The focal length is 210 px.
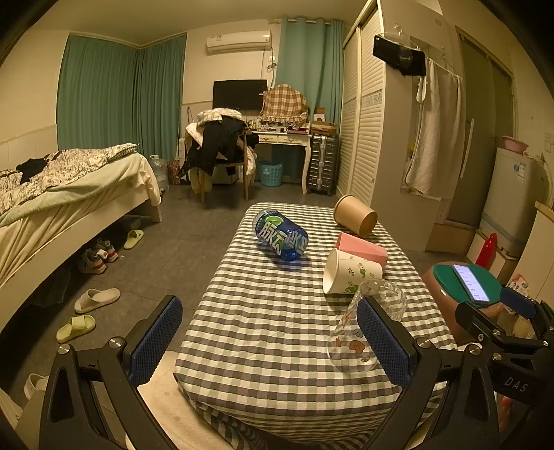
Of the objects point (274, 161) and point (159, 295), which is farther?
point (274, 161)

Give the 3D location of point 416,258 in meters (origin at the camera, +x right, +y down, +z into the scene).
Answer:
(1.116, 0.165, 1.340)

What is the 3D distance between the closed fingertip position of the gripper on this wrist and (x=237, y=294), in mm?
197

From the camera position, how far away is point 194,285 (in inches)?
41.52

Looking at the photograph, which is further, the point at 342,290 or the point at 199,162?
the point at 199,162

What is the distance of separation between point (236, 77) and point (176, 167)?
1.530m

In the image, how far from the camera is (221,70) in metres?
2.255

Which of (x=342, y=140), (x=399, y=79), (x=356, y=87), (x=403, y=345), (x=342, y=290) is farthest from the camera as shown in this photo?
(x=342, y=140)

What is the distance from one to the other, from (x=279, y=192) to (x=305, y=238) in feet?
7.186

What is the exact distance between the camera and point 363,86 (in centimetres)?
149.6

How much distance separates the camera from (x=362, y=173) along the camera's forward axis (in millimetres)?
1634

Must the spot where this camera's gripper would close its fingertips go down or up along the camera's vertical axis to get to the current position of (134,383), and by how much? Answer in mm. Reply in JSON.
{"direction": "down", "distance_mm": 19}

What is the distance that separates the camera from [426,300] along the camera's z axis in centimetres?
29.0

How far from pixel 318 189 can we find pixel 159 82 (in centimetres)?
305.7

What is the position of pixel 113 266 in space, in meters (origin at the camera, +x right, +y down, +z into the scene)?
(-1.014, 0.192, 1.100)

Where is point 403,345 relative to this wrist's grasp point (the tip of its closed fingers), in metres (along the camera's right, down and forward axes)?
(0.053, 0.007, -0.067)

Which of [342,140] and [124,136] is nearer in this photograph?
[342,140]

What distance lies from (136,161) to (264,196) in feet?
4.646

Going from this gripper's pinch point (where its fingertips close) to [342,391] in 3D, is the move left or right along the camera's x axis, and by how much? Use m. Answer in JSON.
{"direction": "right", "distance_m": 0.079}

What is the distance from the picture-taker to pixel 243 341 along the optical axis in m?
0.241

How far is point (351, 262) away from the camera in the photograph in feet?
0.968

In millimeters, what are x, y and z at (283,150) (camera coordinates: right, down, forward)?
(172, -1118, 2592)

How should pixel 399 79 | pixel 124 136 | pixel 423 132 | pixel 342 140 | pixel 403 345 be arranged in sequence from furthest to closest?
1. pixel 124 136
2. pixel 342 140
3. pixel 423 132
4. pixel 399 79
5. pixel 403 345

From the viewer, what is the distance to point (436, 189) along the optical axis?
3.792 feet

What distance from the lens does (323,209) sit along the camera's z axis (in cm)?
65.8

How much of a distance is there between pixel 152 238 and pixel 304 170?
177.5 cm

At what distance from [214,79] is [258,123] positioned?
1.047 m
